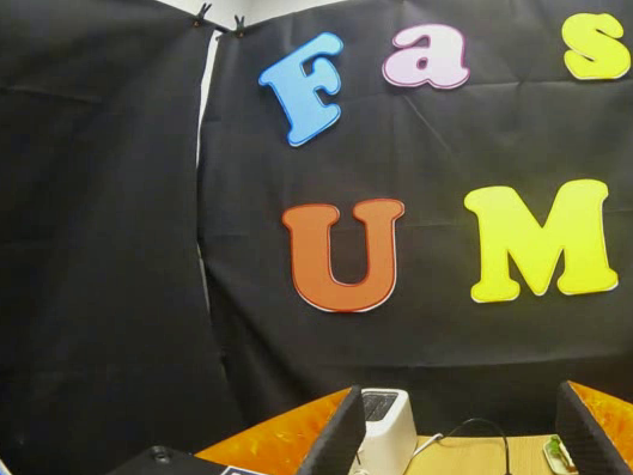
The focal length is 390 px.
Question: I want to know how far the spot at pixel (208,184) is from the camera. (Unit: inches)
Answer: It's 40.5 inches away.

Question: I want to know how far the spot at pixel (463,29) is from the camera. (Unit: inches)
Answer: It's 30.4 inches away.

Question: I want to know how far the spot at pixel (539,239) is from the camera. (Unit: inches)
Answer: It's 26.9 inches away.

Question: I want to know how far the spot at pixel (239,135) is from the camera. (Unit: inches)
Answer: It's 40.2 inches away.

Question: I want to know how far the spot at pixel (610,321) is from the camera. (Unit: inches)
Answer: It's 23.3 inches away.

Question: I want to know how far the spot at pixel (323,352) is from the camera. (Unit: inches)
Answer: It's 34.7 inches away.

